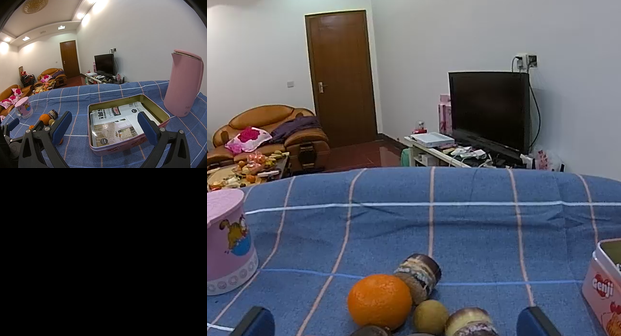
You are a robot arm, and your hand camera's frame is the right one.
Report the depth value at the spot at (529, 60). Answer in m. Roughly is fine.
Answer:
1.5 m
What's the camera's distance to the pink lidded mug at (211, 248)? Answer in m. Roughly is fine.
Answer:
0.2 m
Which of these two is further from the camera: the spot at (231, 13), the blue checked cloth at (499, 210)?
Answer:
The spot at (231, 13)
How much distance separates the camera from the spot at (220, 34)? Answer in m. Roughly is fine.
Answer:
3.2 m
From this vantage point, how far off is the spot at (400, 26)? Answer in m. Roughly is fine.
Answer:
3.2 m
